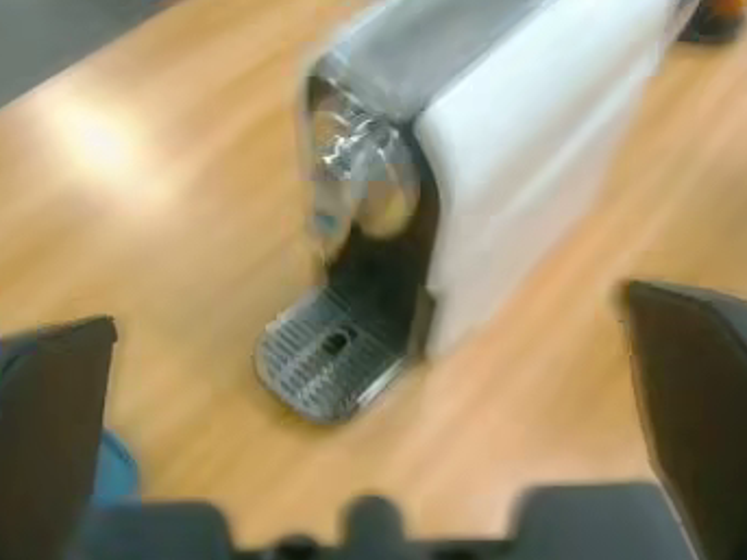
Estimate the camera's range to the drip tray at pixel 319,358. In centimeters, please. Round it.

42 centimeters, roughly.

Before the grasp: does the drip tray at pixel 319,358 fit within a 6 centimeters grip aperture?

no

